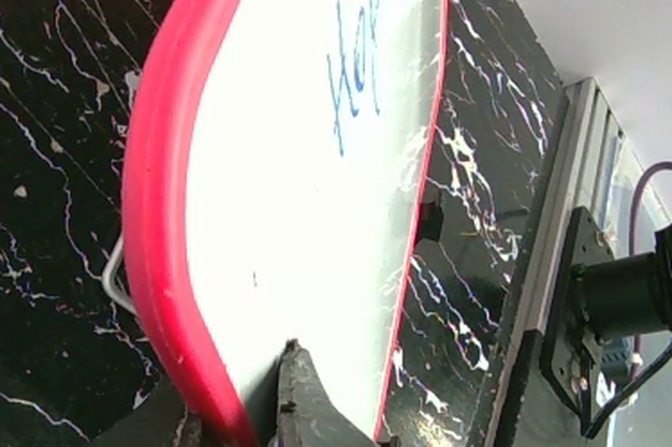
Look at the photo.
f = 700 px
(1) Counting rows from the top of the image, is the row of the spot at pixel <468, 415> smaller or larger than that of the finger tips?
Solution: larger
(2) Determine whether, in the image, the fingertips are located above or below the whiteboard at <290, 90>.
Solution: below
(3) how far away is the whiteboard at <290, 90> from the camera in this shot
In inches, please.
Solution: 4.9 inches
